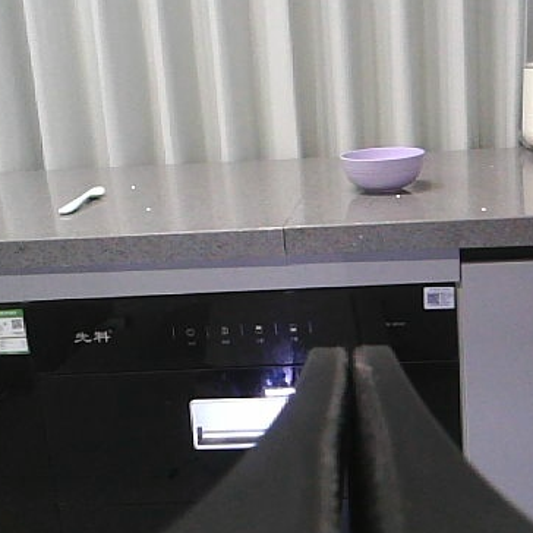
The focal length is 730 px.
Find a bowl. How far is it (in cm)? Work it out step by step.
Location: (379, 169)
Endpoints: (346, 172), (420, 166)
Span in pixels = √((420 - 346)² + (172 - 166)²) = 74 px
True span ≈ 11.3 cm
Distance from the camera = focal length · true span / span in pixels = 730 · 11.3 / 74 = 111.5 cm
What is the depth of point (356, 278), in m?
0.96
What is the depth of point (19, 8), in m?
1.59
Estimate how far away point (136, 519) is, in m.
1.07
